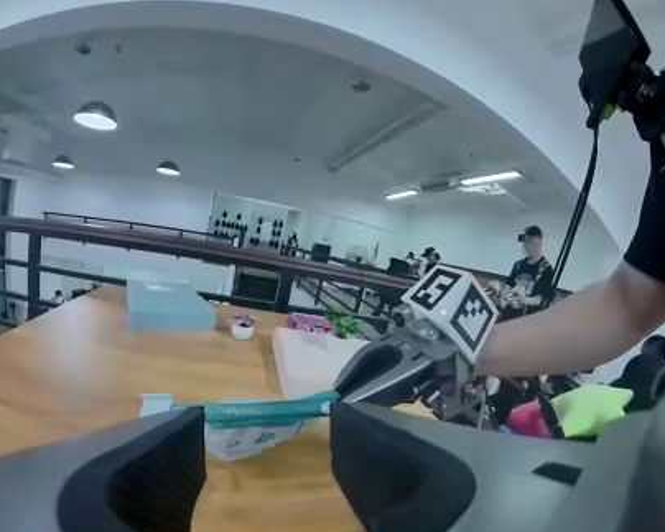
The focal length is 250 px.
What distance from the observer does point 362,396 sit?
22.7 cm

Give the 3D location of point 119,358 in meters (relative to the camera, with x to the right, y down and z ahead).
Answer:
(-0.423, 0.188, 0.361)

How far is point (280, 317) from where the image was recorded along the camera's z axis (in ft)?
3.149

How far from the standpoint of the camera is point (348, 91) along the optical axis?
11.219ft

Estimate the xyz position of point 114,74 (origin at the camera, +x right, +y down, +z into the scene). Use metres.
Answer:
(-3.166, -3.212, 2.430)

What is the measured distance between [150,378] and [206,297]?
2.252 feet

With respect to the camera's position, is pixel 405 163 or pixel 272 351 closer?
pixel 272 351

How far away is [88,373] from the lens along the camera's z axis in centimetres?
28.1

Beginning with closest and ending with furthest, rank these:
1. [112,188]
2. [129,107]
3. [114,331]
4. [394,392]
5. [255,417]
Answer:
[255,417] < [394,392] < [114,331] < [129,107] < [112,188]

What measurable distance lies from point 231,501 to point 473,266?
247.73 inches

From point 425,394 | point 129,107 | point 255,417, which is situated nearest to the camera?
point 255,417

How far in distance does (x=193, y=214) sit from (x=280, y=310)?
236.50 inches

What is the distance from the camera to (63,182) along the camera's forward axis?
4.000 metres

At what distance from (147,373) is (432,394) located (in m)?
0.479

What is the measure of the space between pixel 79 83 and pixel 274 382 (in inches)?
217.33

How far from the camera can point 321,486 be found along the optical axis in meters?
0.269

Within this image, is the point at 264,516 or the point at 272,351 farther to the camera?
the point at 272,351

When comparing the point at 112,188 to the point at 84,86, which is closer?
the point at 84,86

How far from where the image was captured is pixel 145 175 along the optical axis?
198.55 inches

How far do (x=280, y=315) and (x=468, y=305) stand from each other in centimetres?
83.4

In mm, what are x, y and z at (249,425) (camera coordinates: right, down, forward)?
(-70, 150, 194)

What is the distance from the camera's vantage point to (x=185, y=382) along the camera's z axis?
15.05 inches

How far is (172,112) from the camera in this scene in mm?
3931
